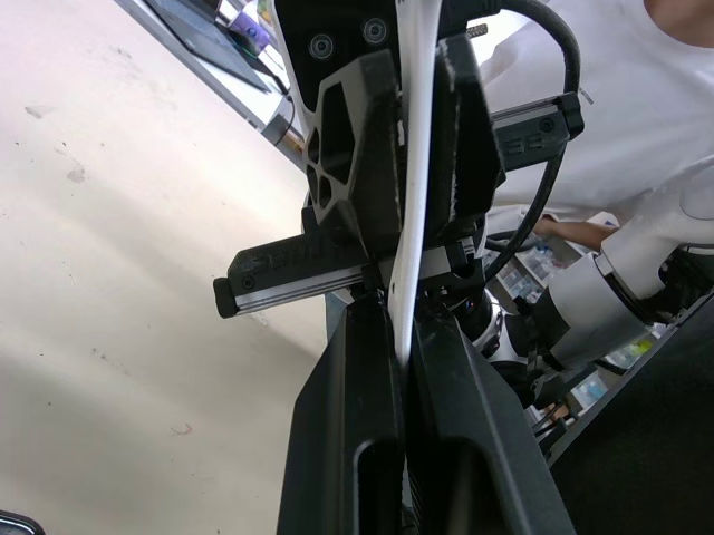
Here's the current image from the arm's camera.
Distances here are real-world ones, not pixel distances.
[request] From pixel [224, 198], how far is pixel [109, 232]? Roughly is fine.
[reply] 136 millimetres
[request] Estimate the distance from the camera to pixel [326, 369]. Roughly is fine.
[reply] 67 millimetres
[request] Tell me if pixel [625, 282] is farther away than pixel [224, 198].
[reply] no
